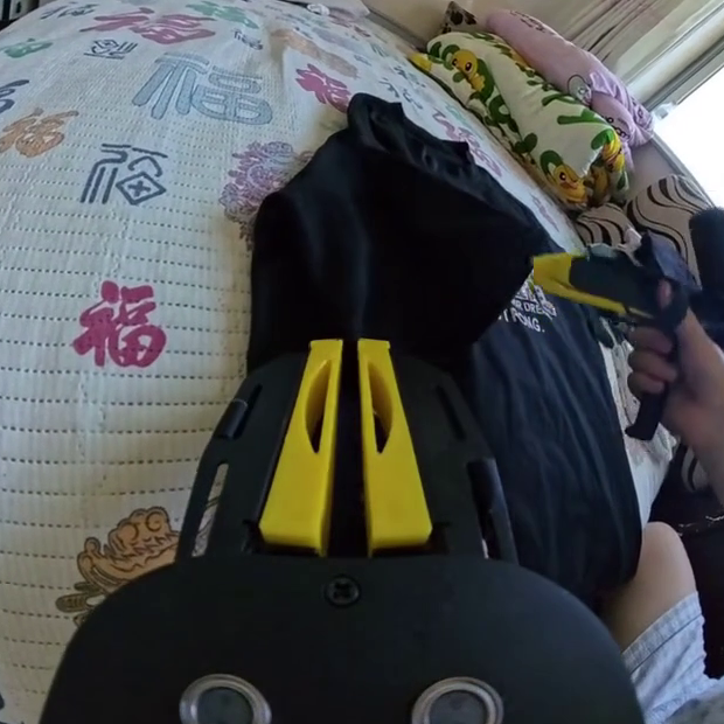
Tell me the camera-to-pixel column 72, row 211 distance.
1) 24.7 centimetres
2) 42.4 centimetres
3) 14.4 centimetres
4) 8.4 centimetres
3)
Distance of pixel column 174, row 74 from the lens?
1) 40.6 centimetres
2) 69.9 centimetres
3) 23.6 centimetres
3)
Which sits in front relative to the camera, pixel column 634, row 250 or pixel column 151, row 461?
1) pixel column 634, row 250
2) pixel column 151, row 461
2)
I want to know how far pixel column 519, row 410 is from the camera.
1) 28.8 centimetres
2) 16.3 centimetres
1)
